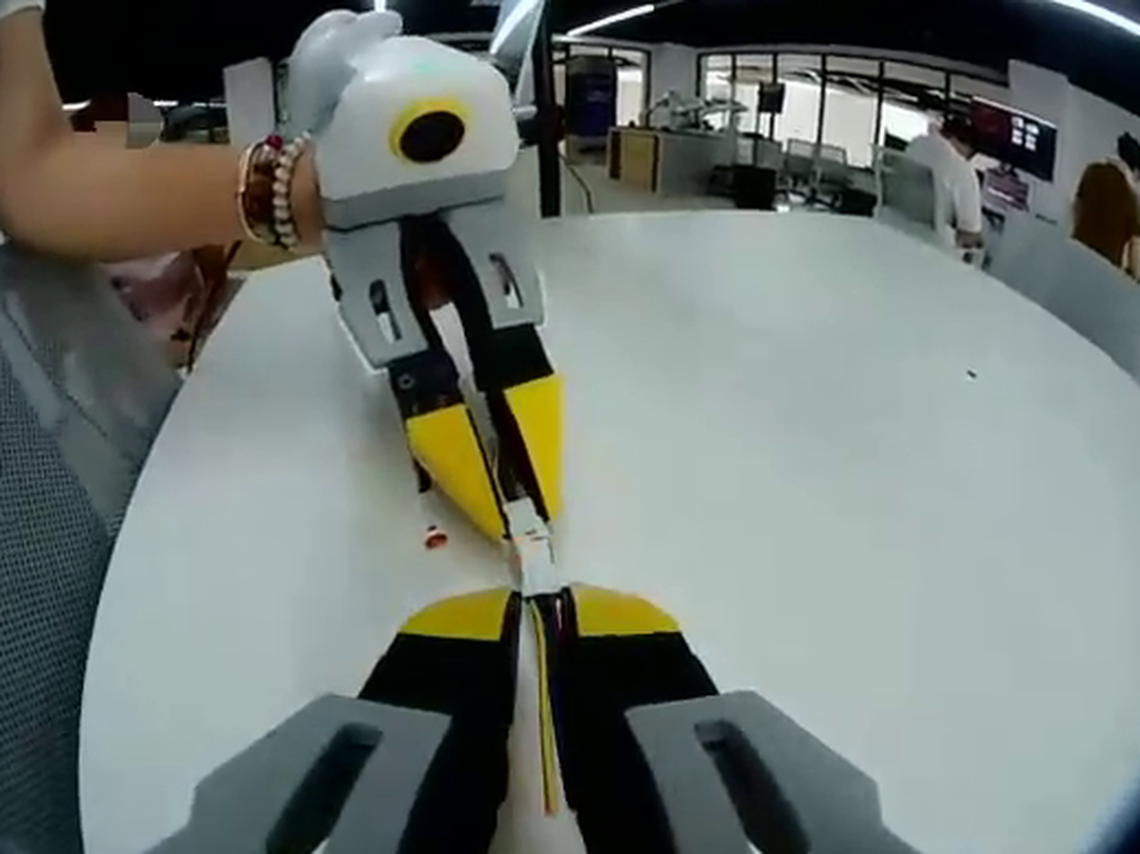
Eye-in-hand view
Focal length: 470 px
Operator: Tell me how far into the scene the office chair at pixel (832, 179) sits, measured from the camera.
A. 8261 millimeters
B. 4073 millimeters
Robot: B.
